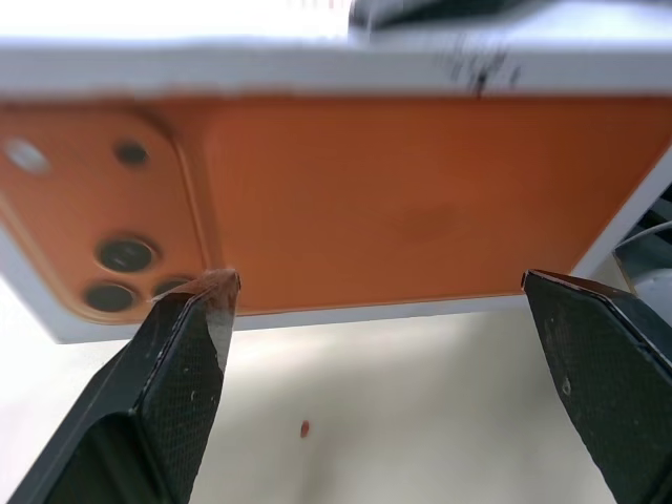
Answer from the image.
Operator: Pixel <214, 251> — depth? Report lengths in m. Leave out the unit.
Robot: 0.110
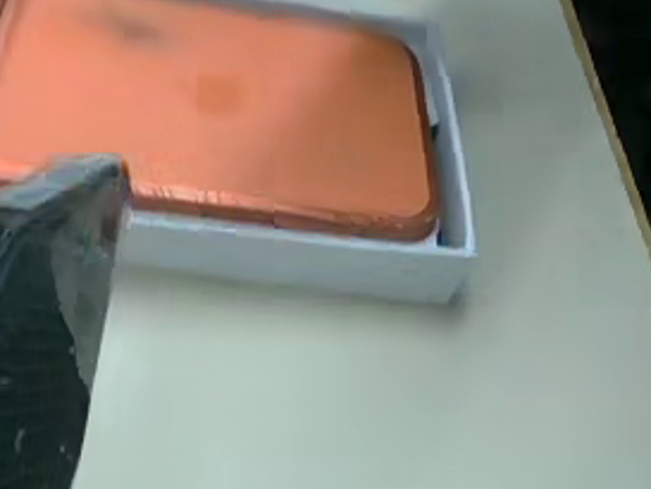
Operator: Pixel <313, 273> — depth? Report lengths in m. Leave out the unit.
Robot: 0.246
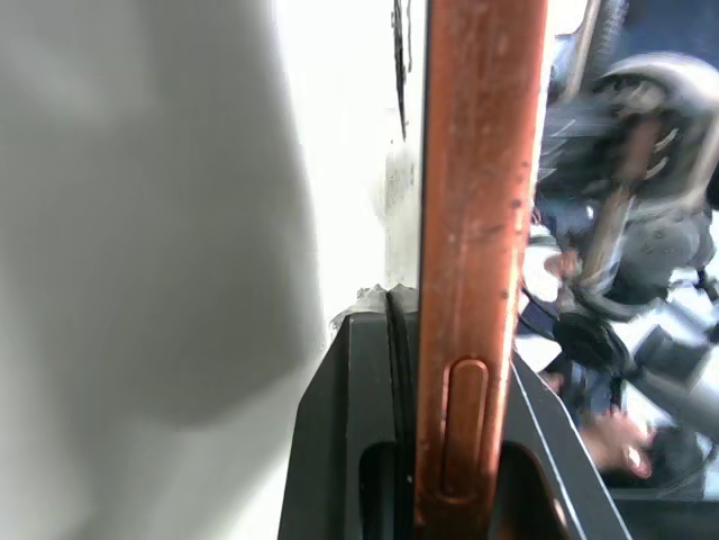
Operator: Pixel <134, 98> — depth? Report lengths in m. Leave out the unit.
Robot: 0.079
